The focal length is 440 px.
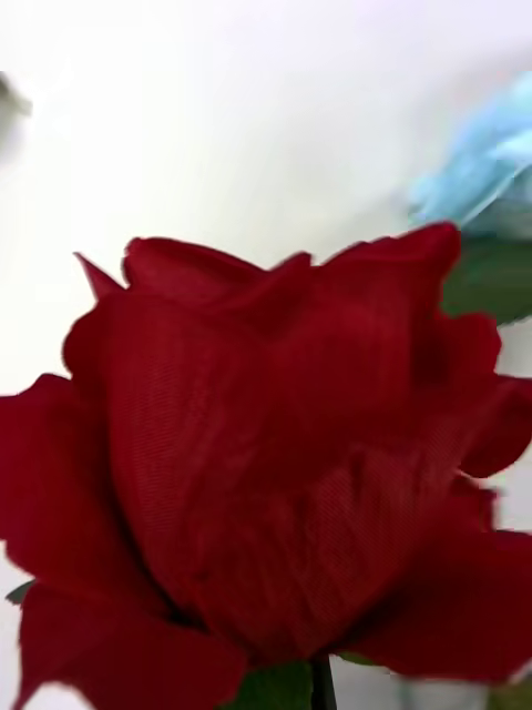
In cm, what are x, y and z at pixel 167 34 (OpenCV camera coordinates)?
(-5.9, -19.7, 26.4)

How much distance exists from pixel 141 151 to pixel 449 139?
0.19 m

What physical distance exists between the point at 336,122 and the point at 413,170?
0.06 metres

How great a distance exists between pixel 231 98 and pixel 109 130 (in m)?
0.08

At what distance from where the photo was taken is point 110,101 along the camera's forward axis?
255 mm

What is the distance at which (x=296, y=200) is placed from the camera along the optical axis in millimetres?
260

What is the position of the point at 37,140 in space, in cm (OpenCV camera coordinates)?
(-13.0, -12.4, 24.7)

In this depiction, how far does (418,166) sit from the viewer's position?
271mm

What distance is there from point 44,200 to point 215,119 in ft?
0.36

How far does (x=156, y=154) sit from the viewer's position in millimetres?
254

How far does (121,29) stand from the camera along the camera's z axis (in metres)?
0.26

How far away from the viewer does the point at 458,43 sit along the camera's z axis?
0.934ft

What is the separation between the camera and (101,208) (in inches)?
9.73

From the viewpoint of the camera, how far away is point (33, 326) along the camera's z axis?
236 mm

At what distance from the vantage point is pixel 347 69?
0.898 ft

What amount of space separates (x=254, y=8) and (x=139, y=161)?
5.01 inches

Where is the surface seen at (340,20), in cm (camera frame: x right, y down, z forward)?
(5.0, -21.6, 27.7)

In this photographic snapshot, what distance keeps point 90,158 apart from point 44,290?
8.2 centimetres
